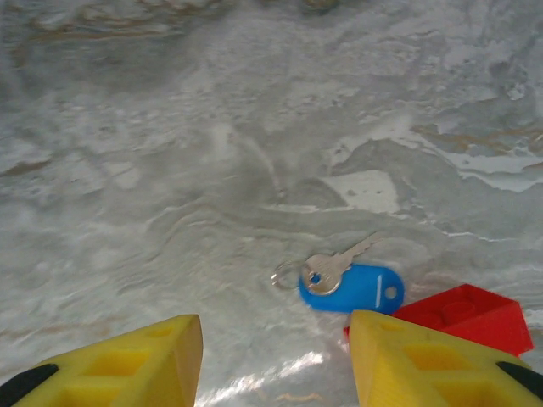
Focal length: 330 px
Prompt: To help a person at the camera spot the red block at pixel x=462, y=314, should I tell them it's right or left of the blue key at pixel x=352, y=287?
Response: Right

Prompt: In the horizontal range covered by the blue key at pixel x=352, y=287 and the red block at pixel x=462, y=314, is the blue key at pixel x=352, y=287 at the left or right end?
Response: Left

